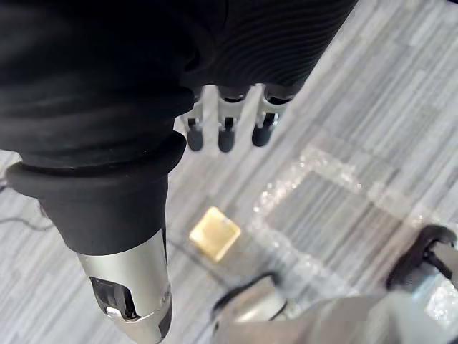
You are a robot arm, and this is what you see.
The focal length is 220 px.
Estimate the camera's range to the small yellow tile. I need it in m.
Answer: The range from the camera to the small yellow tile is 0.571 meters.
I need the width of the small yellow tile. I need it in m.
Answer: Measured across, the small yellow tile comes to 0.104 meters.
